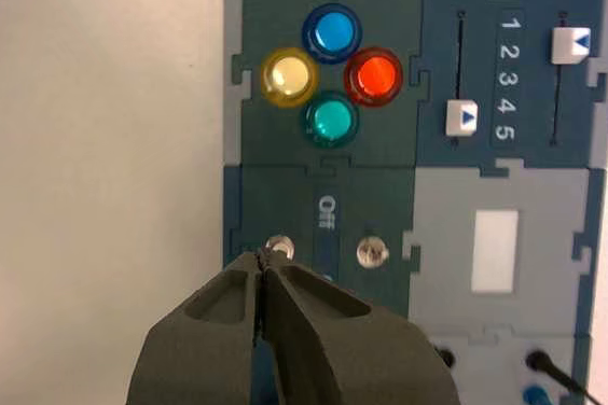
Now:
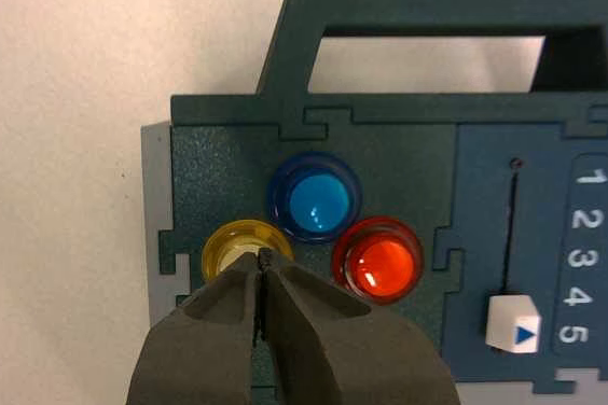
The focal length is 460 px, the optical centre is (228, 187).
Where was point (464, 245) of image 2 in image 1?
[429, 67]
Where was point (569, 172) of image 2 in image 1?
[496, 20]
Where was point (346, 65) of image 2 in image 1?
out of view
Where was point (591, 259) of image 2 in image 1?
[513, 79]
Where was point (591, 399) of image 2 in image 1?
[519, 180]
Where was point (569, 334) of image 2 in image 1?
[502, 133]
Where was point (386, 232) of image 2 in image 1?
[377, 55]
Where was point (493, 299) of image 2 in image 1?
[449, 103]
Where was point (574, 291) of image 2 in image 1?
[503, 101]
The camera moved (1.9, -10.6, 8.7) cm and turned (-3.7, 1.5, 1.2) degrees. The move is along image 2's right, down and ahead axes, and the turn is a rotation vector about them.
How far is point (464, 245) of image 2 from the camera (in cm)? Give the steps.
Same point in image 1: (429, 67)
Lens distortion: small
With the camera's turn undone = (429, 67) rotated by (3.7, -1.5, -1.2) degrees = (416, 32)
Parallax in y = 32 - 245 = -213 px
Pixels from centre = 32 - 187 = -155 px
Depth = (focal length * move down - pixels from centre * move ahead) / parallax = (460 * (-10.6) - (-155) * 8.7) / (-213) = (-4876 - (-1348.5)) / (-213) = -3527.5 / (-213) = 16.6 cm
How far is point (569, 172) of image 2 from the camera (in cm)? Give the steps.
Same point in image 1: (496, 20)
Lens distortion: small
With the camera's turn undone = (496, 20) rotated by (3.7, -1.5, -1.2) degrees = (483, -17)
Parallax in y = -17 - 172 = -189 px
Pixels from centre = -17 - 187 = -204 px
Depth = (focal length * move down - pixels from centre * move ahead) / parallax = (460 * (-10.6) - (-204) * 8.7) / (-189) = (-4876 - (-1774.8)) / (-189) = -3101.2 / (-189) = 16.4 cm
